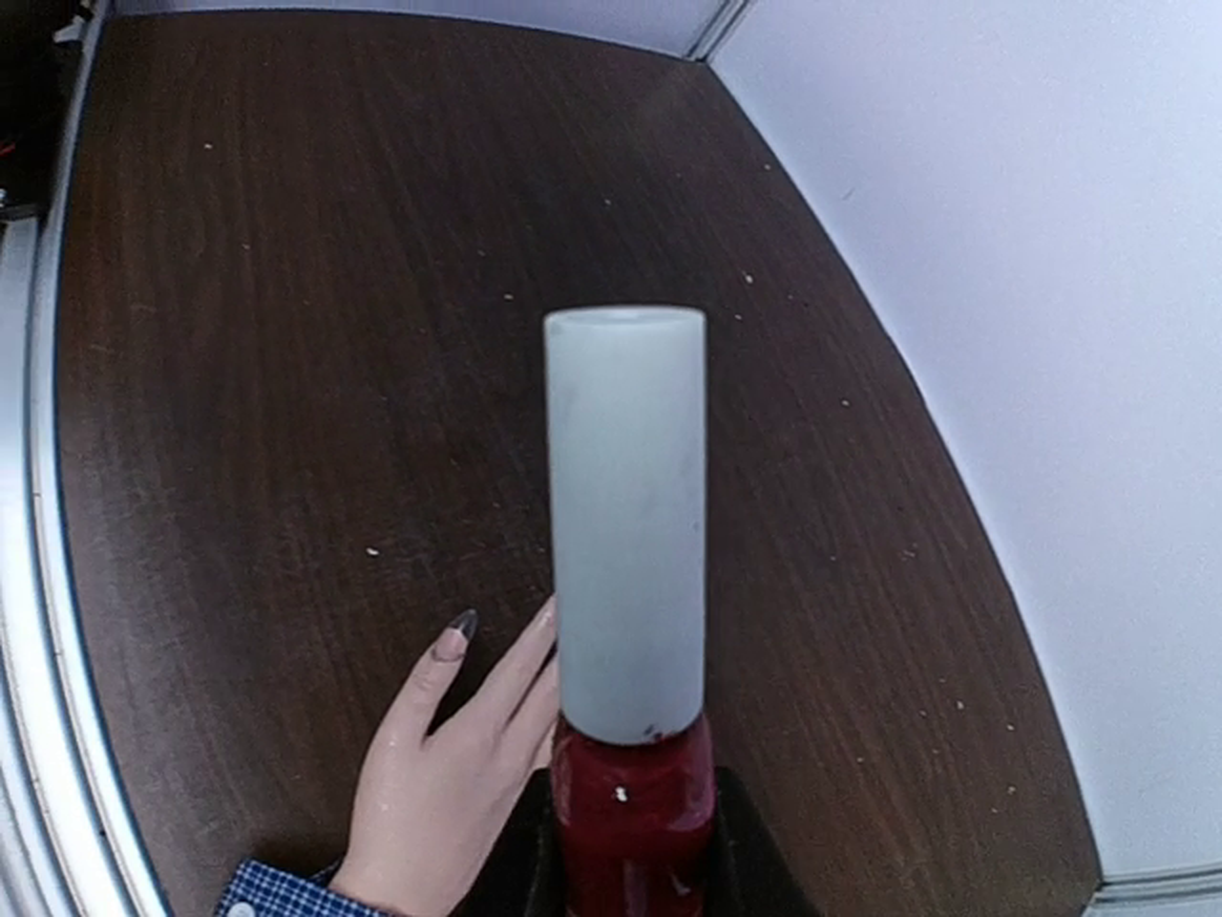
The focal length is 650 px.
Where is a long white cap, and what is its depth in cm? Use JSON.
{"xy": [625, 363], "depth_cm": 5.3}
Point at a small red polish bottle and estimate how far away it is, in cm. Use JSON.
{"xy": [634, 791], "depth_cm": 6.3}
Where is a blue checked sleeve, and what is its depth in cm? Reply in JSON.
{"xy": [260, 889], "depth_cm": 18.9}
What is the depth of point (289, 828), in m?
0.23
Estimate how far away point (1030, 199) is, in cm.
50.7
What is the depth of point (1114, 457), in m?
0.49
